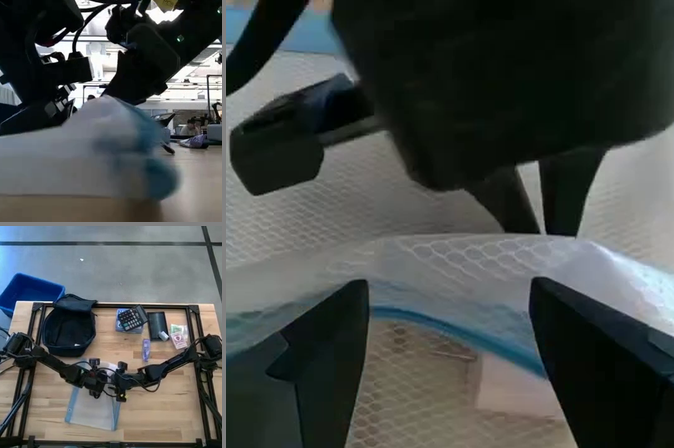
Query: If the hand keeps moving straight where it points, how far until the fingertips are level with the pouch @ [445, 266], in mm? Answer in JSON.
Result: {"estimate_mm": 26}
